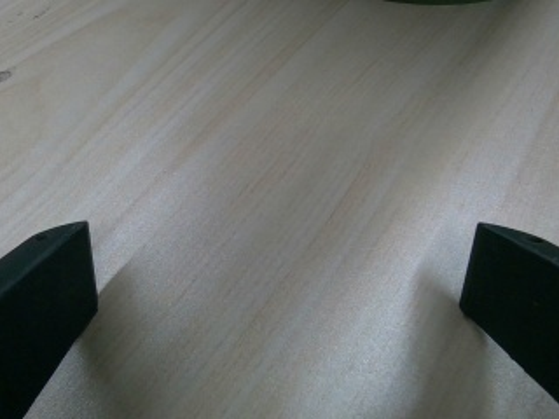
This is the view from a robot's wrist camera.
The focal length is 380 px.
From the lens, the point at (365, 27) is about 14.9 centimeters away.
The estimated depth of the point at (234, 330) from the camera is 9.5 centimeters.
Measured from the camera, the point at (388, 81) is 13.7 centimeters away.
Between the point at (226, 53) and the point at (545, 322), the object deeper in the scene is the point at (226, 53).
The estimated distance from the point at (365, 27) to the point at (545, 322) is 11.9 centimeters.
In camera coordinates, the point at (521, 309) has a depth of 7.7 centimeters.
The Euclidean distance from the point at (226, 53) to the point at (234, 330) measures 9.8 centimeters.
